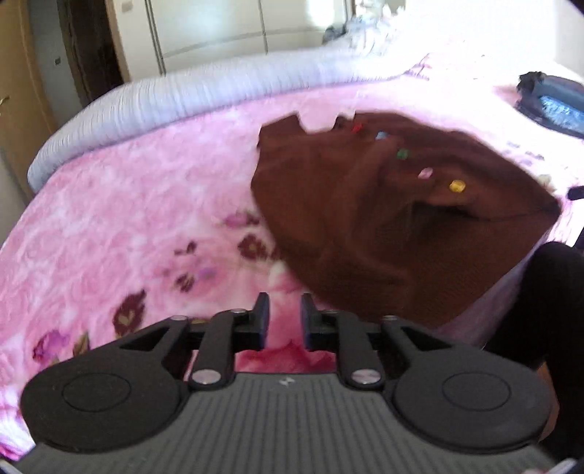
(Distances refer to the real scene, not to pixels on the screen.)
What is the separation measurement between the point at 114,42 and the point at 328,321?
2.188m

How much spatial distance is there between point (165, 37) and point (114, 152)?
1.475m

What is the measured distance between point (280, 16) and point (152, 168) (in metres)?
1.863

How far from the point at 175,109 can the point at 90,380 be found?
0.850m

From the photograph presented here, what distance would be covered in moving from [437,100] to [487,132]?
271 millimetres

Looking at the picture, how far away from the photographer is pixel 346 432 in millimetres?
42

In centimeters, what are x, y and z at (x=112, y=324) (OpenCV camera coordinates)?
(-16.3, 8.4, 20.6)

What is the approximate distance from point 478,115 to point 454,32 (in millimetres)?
740

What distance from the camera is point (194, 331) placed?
3.50 inches

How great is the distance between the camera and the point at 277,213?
29.0 centimetres

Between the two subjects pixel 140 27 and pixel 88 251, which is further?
pixel 140 27

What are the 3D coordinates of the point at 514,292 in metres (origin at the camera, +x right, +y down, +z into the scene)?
(0.353, 0.090, 0.306)

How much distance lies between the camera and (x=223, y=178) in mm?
406

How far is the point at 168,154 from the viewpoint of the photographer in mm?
530

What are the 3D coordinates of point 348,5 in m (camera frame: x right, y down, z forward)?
(0.488, -1.847, 1.563)

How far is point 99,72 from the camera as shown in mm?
1799

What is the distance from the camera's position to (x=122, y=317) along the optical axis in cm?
21.2

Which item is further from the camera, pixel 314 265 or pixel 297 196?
pixel 297 196

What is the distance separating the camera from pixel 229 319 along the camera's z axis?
95 mm

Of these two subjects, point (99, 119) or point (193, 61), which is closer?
point (99, 119)

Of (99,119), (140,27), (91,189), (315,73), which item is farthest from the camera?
(140,27)

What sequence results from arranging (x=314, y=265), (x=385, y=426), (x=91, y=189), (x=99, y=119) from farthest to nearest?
1. (x=99, y=119)
2. (x=91, y=189)
3. (x=314, y=265)
4. (x=385, y=426)

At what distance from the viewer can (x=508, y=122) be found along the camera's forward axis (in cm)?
54.7
